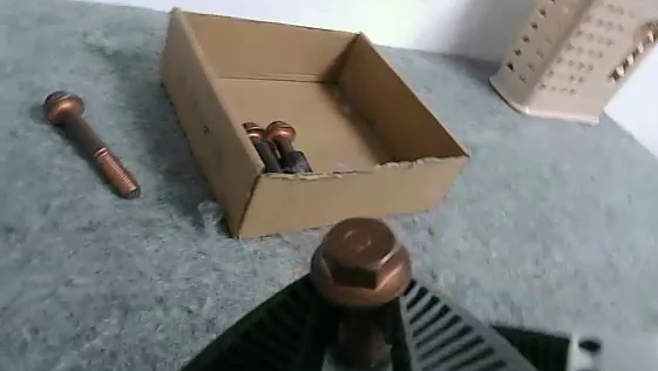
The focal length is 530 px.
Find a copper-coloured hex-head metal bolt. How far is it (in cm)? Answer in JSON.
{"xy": [63, 106], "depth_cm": 28.7}
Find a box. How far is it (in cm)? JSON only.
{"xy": [238, 87], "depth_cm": 39.5}
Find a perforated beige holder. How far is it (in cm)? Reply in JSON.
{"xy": [595, 22], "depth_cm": 51.7}
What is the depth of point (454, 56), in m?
0.626
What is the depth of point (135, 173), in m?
0.292
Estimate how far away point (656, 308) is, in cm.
39.7
